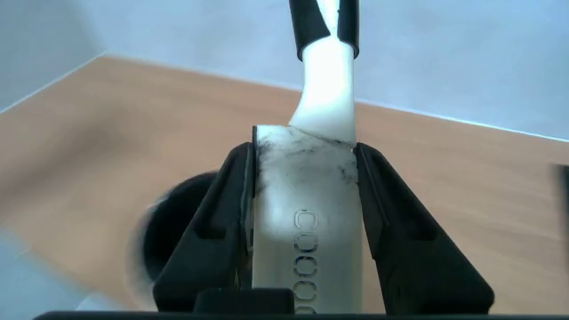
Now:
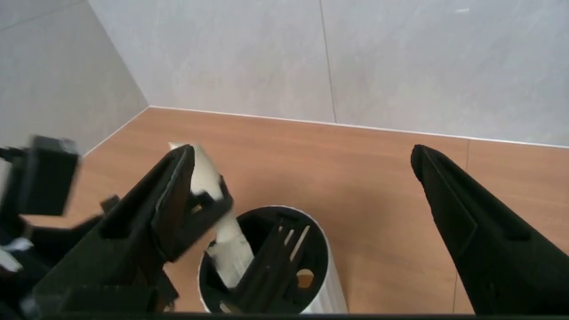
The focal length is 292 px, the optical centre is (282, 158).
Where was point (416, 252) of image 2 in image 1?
hidden
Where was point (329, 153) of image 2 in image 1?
hidden
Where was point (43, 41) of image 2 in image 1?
out of view
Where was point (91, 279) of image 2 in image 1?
on the gripper
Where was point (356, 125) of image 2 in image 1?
hidden
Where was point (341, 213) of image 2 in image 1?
hidden
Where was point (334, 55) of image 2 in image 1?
hidden
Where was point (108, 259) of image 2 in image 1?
on the gripper
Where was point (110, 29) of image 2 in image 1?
out of view
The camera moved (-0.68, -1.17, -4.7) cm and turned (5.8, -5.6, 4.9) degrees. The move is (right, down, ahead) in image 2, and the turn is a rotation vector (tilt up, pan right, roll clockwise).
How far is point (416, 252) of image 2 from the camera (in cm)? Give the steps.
In image 1: hidden, so can't triangulate
Depth ≈ 50.3 cm
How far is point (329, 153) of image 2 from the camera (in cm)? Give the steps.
In image 1: hidden, so can't triangulate
Depth ≈ 75.6 cm
